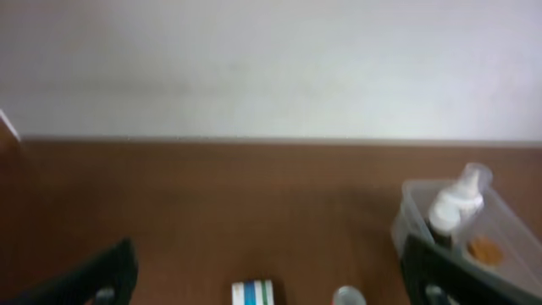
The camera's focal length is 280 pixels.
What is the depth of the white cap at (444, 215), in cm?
33.1
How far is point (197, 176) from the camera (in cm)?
54.1
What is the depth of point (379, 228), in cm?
45.4
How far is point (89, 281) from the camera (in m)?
0.07
